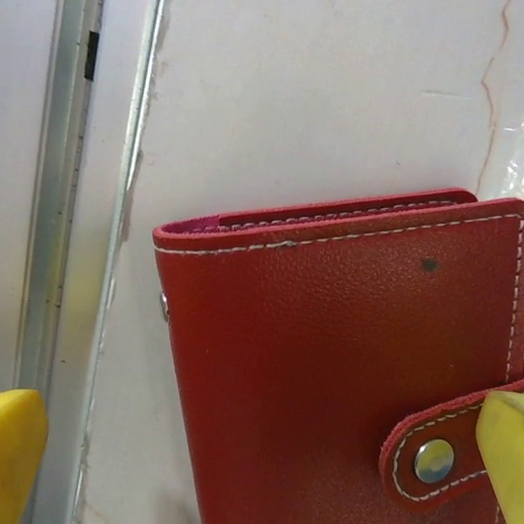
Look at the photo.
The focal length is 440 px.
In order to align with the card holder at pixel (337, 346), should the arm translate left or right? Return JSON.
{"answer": "right"}
